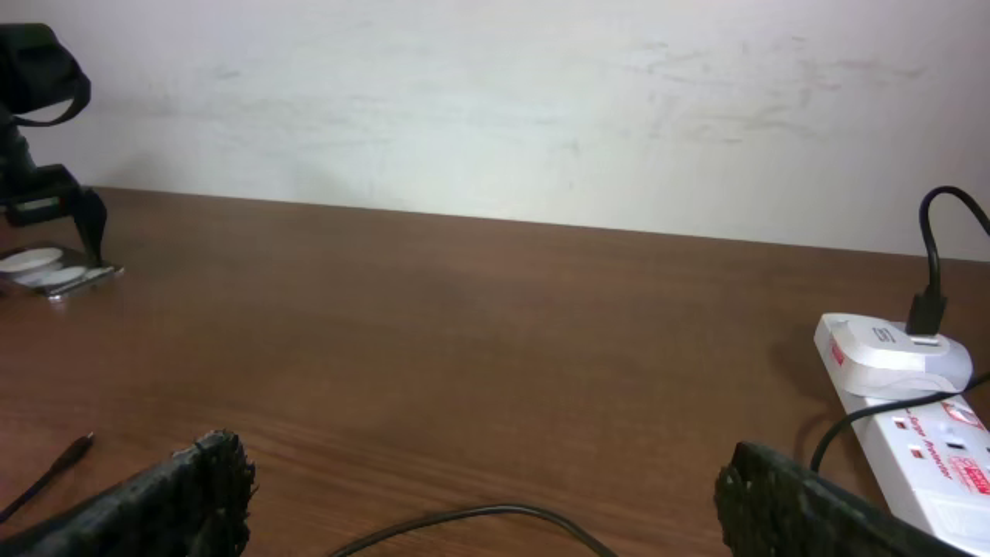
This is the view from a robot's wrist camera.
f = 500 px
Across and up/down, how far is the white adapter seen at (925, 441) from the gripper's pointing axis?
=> Right: 24.6 centimetres, then down: 13.1 centimetres.
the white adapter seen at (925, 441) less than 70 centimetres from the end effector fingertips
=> Yes.
